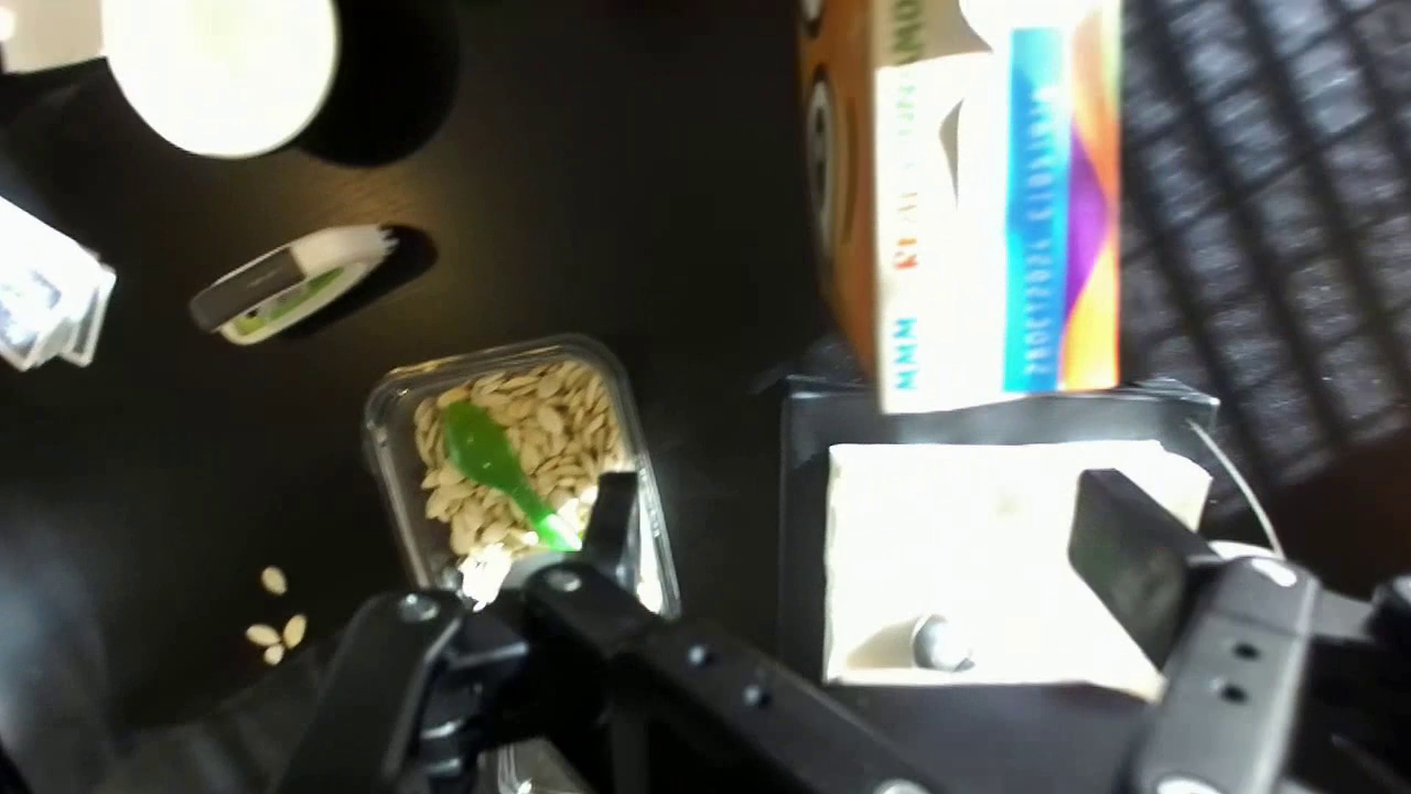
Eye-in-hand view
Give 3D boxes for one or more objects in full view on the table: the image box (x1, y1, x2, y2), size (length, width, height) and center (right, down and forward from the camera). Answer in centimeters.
- white correction tape dispenser: [190, 225, 396, 345], [10.3, 3.1, 6.1], [-21.3, -6.2, 43.7] cm

